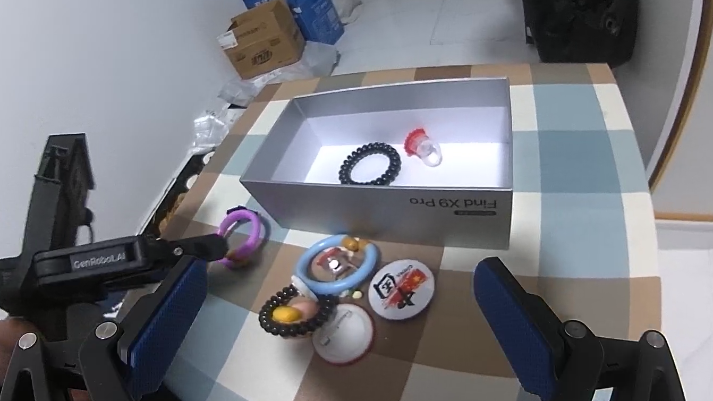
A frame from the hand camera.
(1) Set the gripper width for the open grey box @ (376, 205): how wide is it? Tell me briefly.
Solution: Roughly 115 millimeters.
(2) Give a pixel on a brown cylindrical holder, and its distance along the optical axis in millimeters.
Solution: No brown cylindrical holder in view, so I can't say.
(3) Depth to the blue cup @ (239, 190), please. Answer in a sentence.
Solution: I can't find the blue cup in this picture.
